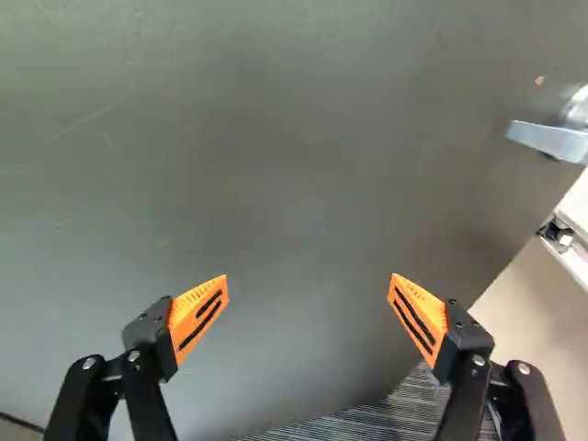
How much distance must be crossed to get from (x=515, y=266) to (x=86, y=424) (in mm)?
1197

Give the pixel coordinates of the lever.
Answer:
(552, 138)

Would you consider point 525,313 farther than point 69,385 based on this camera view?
Yes

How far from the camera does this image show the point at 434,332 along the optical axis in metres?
0.121

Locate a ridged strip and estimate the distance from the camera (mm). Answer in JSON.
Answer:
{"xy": [396, 414], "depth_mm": 790}

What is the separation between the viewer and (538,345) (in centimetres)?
71.1

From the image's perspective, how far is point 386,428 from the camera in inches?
29.94

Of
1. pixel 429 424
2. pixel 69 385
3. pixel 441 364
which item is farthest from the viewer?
pixel 429 424

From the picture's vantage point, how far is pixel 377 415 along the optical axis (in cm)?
78.8

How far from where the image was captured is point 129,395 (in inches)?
3.48

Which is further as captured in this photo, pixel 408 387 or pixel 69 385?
pixel 408 387

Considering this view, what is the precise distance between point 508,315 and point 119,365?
1198 millimetres

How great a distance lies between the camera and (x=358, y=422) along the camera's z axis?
0.772m

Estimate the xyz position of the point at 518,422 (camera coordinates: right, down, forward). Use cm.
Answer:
(9.1, 8.1, 8.7)

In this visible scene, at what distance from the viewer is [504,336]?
2.760 feet

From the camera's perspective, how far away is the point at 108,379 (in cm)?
9.9

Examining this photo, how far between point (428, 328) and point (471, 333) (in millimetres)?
23

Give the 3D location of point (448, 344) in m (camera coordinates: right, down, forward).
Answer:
(0.075, 0.058, 0.111)

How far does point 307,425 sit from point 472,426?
0.919 meters
